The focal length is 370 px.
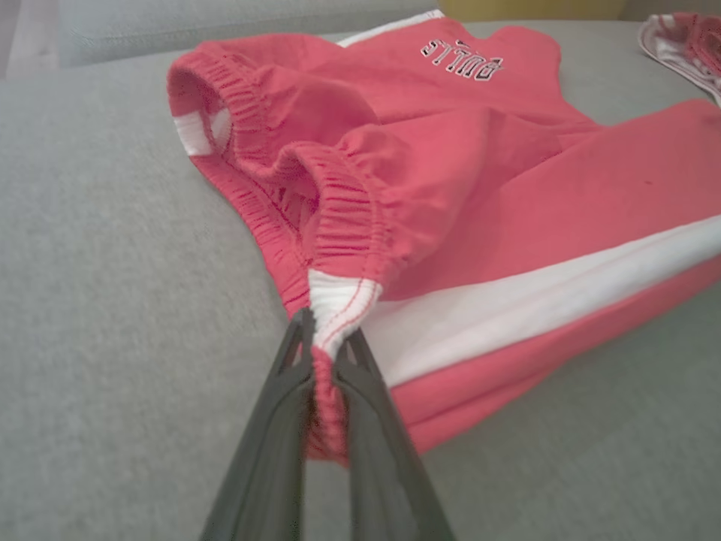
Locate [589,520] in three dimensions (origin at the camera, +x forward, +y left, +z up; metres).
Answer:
(0.125, -0.078, -0.085)

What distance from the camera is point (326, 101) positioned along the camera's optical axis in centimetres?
16.5

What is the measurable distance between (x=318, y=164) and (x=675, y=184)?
0.606 ft

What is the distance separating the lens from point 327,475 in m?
0.114

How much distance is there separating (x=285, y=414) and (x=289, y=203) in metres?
0.107

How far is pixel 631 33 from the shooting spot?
0.432 metres

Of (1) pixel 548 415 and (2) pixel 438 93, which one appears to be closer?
(1) pixel 548 415

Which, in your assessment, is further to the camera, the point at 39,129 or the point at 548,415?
the point at 39,129

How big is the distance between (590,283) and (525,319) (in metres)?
0.034

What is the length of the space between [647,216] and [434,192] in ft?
0.378

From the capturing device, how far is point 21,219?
15.5cm

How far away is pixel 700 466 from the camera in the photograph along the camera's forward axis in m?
0.142

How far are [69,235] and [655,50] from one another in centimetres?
50.2

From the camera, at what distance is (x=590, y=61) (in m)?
0.337

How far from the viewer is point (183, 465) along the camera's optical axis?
0.109m

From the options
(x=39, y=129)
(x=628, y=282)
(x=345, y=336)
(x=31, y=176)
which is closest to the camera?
(x=345, y=336)

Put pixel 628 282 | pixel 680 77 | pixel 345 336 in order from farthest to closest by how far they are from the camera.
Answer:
pixel 680 77 > pixel 628 282 > pixel 345 336

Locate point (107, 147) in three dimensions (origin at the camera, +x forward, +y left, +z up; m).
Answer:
(0.193, 0.141, 0.069)

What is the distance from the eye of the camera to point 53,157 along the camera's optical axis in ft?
0.606

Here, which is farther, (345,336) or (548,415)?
(548,415)

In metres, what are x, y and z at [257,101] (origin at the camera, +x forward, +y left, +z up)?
(0.151, 0.042, 0.070)

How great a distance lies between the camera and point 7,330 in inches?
4.83

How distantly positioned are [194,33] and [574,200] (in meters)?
0.458
